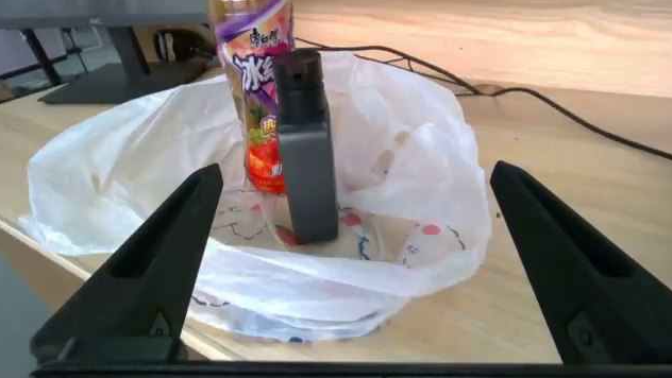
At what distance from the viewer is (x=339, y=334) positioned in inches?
8.11

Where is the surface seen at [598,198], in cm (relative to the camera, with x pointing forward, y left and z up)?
(29.8, -22.5, -0.8)

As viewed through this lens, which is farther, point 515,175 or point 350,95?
point 350,95

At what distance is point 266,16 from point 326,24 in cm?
41.2

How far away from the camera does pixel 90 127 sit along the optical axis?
10.94 inches

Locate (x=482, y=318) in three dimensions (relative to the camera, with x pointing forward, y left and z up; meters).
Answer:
(0.214, -0.090, -0.079)

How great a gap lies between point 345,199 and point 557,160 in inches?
8.78

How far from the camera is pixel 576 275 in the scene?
8.1cm

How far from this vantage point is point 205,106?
32.6 cm

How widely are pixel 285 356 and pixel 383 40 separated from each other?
1.677 ft

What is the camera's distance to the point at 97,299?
68 millimetres

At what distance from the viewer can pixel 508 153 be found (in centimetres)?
36.4

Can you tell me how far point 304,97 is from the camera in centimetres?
20.4

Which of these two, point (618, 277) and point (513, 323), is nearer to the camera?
point (618, 277)

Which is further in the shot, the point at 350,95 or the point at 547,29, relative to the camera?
the point at 547,29

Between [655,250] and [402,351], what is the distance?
20.3cm

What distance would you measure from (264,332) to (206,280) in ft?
0.153

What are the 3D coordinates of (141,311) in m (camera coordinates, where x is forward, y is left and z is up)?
(0.070, 0.039, -0.025)

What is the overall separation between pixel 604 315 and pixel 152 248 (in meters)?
0.102

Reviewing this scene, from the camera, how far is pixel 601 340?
0.240ft

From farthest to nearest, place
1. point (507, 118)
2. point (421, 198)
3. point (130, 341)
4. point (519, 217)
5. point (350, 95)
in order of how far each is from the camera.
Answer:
1. point (507, 118)
2. point (350, 95)
3. point (421, 198)
4. point (519, 217)
5. point (130, 341)

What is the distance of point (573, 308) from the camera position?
0.270 feet

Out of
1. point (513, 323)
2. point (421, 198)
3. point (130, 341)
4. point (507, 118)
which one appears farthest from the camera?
point (507, 118)
